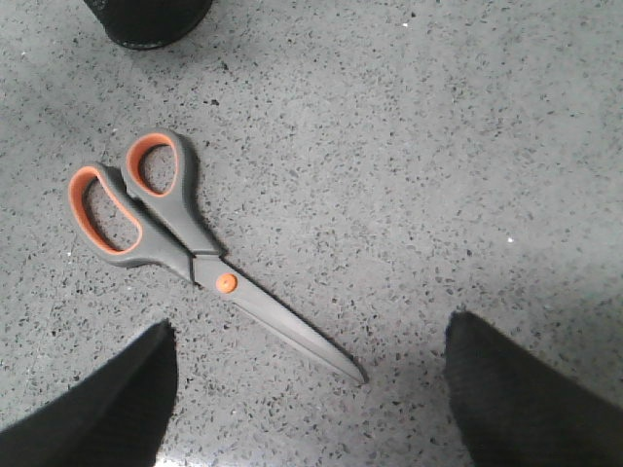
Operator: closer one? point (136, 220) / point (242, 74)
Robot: Point (136, 220).
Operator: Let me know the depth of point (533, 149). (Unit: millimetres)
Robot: Approx. 240 millimeters.
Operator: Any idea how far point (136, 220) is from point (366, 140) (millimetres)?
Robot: Approx. 132 millimeters.
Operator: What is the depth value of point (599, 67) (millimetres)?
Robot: Approx. 250 millimeters.
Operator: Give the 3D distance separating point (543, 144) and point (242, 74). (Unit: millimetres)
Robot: Approx. 178 millimeters.
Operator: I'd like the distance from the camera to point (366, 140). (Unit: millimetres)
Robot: Approx. 262 millimeters.
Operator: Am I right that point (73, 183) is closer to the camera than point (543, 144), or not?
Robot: Nope.
